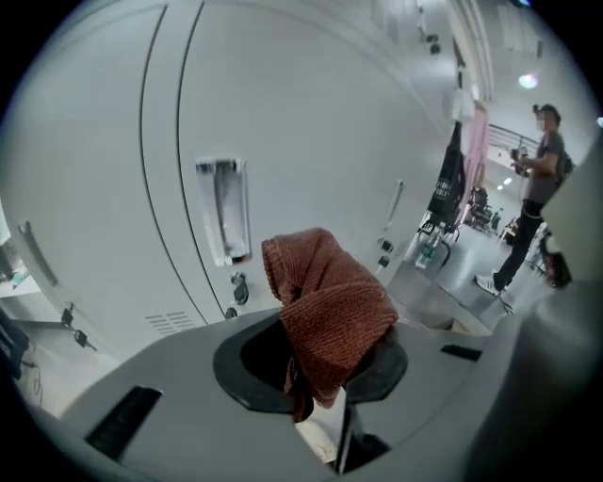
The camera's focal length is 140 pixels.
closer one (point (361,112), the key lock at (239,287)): point (361,112)
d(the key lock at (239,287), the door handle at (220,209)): 4.7 inches
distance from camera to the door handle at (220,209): 5.2 inches
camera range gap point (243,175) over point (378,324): 2.5 inches
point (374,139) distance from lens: 6.4 inches
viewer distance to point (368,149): 6.6 inches
